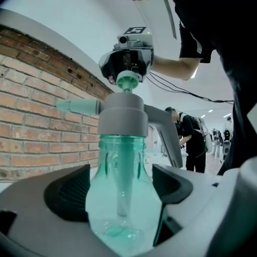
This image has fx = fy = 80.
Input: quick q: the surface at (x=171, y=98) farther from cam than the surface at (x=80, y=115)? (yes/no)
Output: yes
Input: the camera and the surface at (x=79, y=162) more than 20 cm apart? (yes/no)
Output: yes
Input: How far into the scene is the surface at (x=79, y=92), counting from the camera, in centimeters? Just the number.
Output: 41.1
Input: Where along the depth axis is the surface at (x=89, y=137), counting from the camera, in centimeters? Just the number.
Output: 47.5
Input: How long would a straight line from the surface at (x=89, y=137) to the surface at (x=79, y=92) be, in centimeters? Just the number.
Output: 30.9
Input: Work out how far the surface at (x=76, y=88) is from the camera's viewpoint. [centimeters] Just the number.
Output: 38.6
